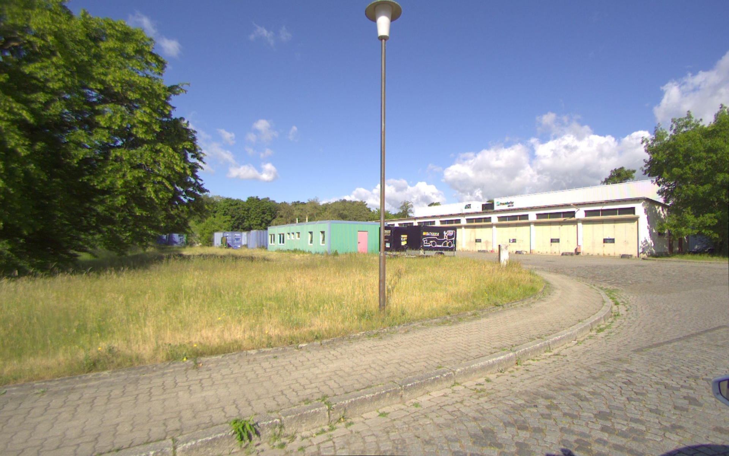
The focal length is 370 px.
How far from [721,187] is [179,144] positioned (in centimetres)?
4065

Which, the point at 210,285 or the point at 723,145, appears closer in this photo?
the point at 210,285

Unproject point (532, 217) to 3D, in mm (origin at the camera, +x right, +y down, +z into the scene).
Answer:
(20394, -1567, 46278)

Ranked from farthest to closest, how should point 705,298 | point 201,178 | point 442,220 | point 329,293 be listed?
1. point 442,220
2. point 201,178
3. point 705,298
4. point 329,293

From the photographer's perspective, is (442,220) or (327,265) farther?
(442,220)

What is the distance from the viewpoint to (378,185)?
6476 millimetres

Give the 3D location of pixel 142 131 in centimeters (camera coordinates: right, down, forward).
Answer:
(-764, -323, 1270)

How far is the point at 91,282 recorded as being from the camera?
838 cm

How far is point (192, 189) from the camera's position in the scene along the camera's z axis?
16073mm

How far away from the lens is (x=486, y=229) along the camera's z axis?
174 ft

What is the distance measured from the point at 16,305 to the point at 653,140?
46388 millimetres

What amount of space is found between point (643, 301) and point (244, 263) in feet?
40.7

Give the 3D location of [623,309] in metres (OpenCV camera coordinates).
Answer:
(5.91, 1.75, 8.61)

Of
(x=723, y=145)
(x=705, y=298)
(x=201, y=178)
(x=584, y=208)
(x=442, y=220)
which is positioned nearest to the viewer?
(x=705, y=298)

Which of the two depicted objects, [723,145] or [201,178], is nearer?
[201,178]

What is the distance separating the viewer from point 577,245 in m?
41.6

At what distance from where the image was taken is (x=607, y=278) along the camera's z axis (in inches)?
599

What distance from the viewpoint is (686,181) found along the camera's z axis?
33965mm

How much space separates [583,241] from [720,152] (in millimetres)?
14151

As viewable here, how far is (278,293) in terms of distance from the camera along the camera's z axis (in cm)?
767

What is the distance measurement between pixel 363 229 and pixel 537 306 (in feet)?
83.2

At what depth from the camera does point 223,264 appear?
42.8 ft

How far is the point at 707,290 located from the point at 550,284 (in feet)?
15.9
